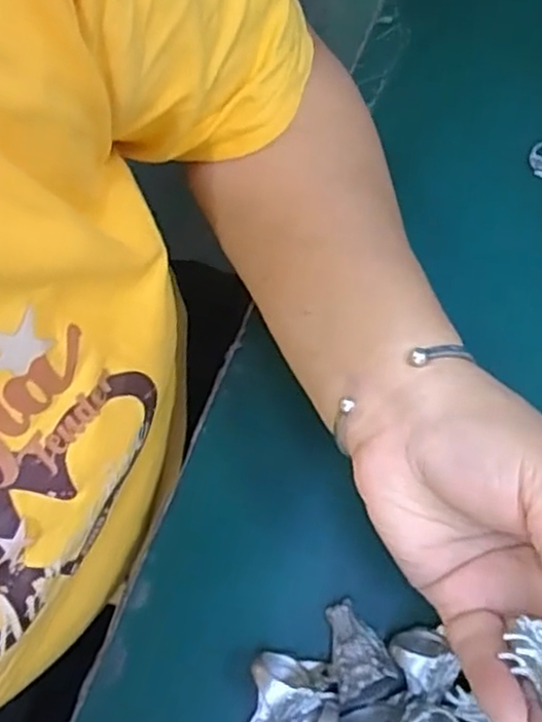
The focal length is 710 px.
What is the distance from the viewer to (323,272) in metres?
0.269

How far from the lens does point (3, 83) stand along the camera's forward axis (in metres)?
0.182

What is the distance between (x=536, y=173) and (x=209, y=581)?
0.269 m

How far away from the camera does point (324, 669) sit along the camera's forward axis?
0.989 ft

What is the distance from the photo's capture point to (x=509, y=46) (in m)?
0.405

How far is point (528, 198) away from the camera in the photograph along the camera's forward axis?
367 mm

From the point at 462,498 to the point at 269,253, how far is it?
0.125 metres

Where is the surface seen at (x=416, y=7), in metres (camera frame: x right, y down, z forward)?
(0.091, -0.222, 0.415)

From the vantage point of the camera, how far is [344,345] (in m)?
0.258

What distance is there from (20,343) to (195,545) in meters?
0.146

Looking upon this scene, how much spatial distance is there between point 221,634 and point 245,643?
11mm

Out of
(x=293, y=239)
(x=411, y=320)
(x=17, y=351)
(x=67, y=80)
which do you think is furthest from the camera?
(x=293, y=239)

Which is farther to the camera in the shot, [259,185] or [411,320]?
[259,185]

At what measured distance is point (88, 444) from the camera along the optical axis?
26.1 centimetres

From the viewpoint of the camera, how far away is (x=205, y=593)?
1.055 feet

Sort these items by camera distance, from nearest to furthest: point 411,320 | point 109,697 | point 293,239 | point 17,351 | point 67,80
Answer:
point 67,80 < point 17,351 < point 411,320 < point 293,239 < point 109,697

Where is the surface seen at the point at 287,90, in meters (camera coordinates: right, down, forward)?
(0.007, -0.111, 0.278)

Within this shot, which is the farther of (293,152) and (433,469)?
(293,152)

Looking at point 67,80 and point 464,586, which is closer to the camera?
point 67,80

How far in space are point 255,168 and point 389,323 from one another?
9.3 cm

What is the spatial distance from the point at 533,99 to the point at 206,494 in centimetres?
28.3

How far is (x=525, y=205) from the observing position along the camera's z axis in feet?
1.196

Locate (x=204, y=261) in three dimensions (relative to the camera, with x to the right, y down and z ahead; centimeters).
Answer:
(-4.9, -7.8, 54.2)
